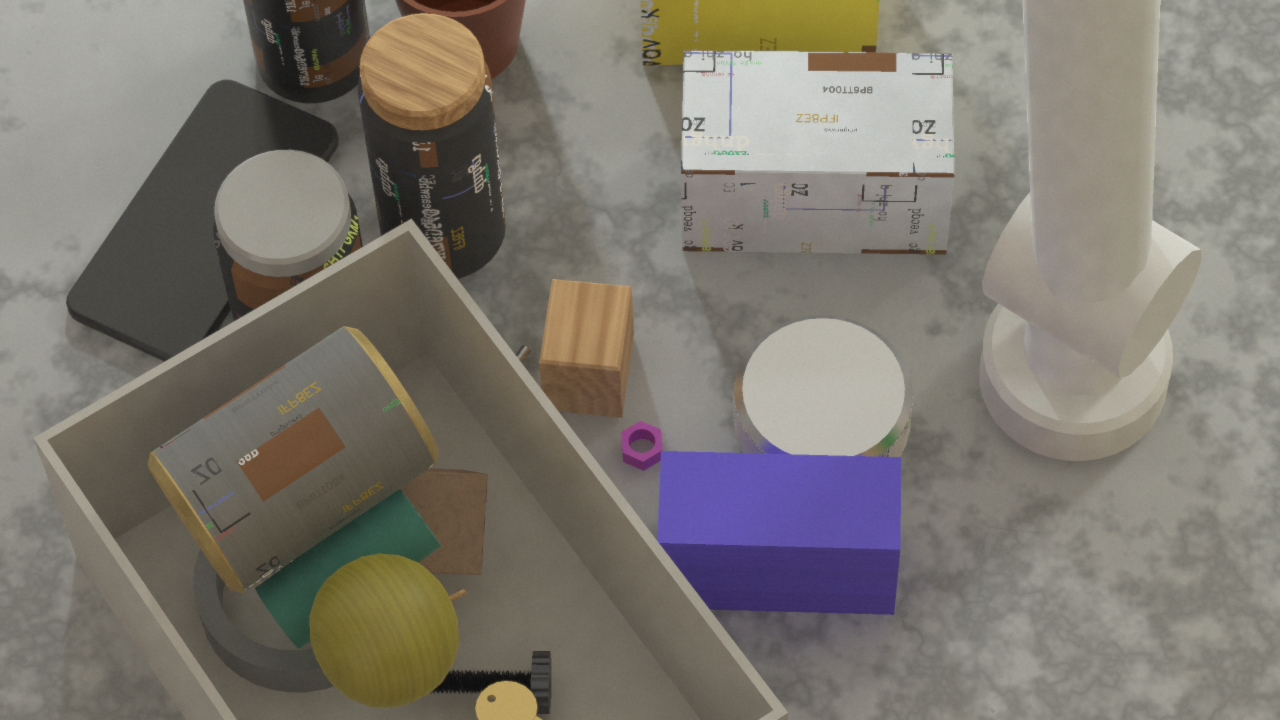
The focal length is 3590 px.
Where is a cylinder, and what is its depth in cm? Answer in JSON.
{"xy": [339, 549], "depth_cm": 159.4}
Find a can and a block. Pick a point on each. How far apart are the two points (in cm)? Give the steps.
Can: pixel (294, 458), depth: about 155.2 cm
Block: pixel (587, 347), depth: about 169.8 cm
Difference in the image plane: about 13.4 cm
Depth difference = 169.8 - 155.2 = 14.6 cm
Straight-line distance = sqrt(difference in the image plane^2 + depth difference^2) = sqrt(13.4^2 + 14.6^2) = 19.8 cm
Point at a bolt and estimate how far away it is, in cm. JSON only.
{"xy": [486, 678], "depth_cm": 164.7}
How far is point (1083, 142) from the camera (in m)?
1.46
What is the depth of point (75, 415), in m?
1.61
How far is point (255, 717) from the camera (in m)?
1.66
